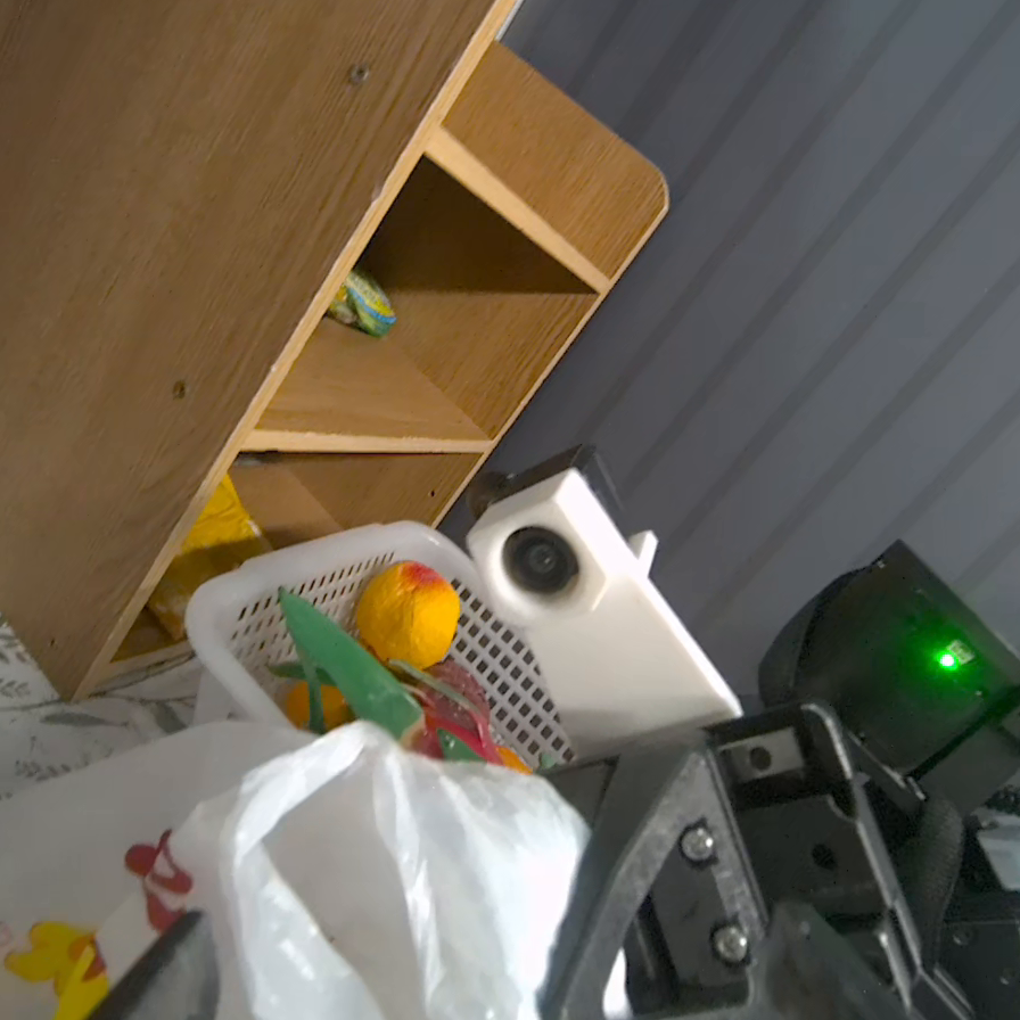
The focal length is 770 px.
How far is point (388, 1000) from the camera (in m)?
0.133
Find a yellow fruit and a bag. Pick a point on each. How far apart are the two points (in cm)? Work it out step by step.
Yellow fruit: at (408, 603), depth ~ 48.7 cm
Bag: at (377, 873), depth ~ 14.1 cm
Gap across the image ~ 3.1 cm
Depth gap = 48.7 - 14.1 = 34.6 cm
Straight-line distance = sqrt(gap across the image**2 + depth gap**2) = sqrt(3.1**2 + 34.6**2) = 34.7 cm
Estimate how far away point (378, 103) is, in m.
0.311
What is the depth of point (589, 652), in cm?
21.4
